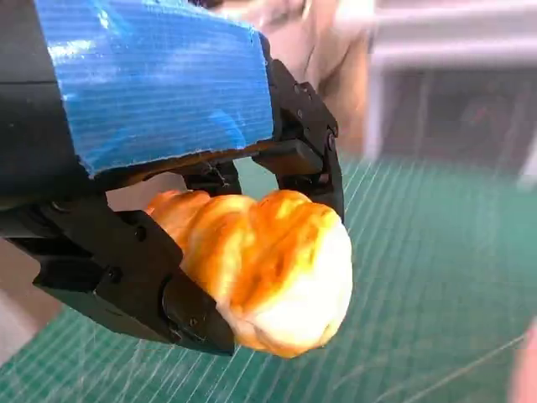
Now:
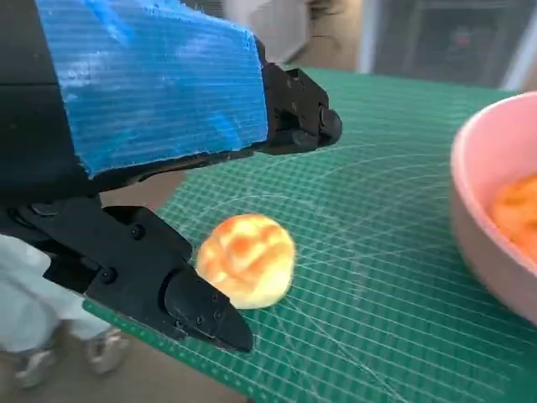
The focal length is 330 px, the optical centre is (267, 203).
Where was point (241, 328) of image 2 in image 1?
on the gripper
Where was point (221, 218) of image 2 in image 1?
out of view
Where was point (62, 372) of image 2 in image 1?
out of view
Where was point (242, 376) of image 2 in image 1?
out of view
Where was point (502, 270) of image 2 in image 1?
out of view
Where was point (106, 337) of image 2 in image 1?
out of view
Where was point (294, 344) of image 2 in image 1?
out of view
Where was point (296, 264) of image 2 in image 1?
out of view
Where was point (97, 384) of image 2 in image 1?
out of view
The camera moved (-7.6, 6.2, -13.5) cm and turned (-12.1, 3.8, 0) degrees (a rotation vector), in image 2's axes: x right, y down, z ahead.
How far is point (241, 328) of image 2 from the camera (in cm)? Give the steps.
Match in image 1: it moves with the camera, so can't triangulate
Estimated depth ≈ 11.0 cm
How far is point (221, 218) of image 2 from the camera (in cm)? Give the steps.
Match in image 1: out of view, so can't triangulate
Estimated depth ≈ 32.2 cm
